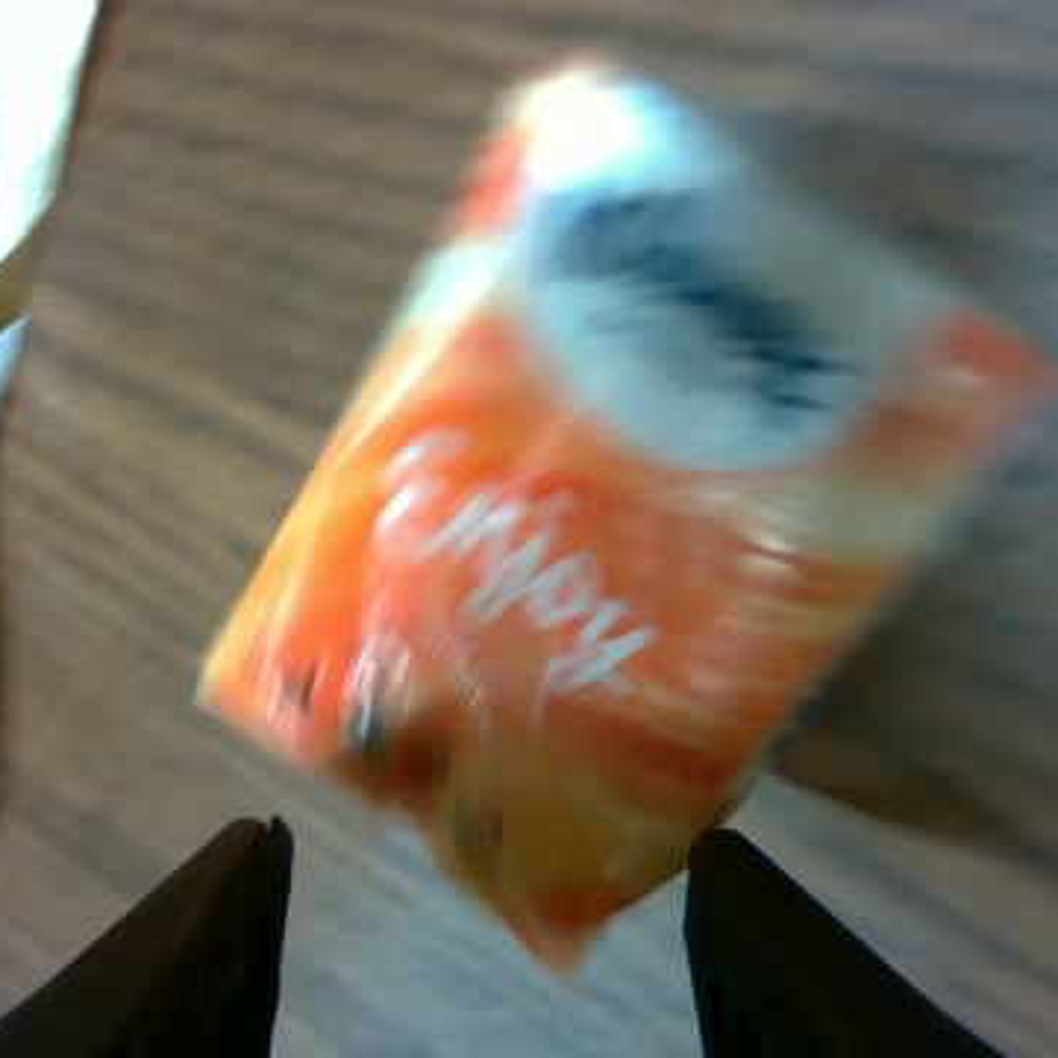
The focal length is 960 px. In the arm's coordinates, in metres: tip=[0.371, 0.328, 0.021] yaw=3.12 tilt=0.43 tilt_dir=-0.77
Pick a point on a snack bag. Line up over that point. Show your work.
Snack bag: pixel (498, 645)
Going straight down, the gripper lands at: (561, 776)
Error right in the image ≈ 0.003 m
Error up in the image ≈ 0.026 m
Image right, in the arm's axes = (cos(yaw), sin(yaw)) = (cos(3.12), sin(3.12)) = (-1.000, 0.022)
Image up, in the arm's axes = (-sin(yaw), cos(yaw)) = (-0.022, -1.000)
Move = error right × image right + error up × image up = 0.003 × (-1.000, 0.022) + 0.026 × (-0.022, -1.000) = (-0.004, -0.026) m
Target = tip + move = (0.371, 0.328) + (-0.004, -0.026) = (0.367, 0.302) m
Length of the move = √((-0.004)² + (-0.026)²) = 0.026 m
Lined up before the move (within 0.02 m)? 0.026 ≥ 0.02, so no
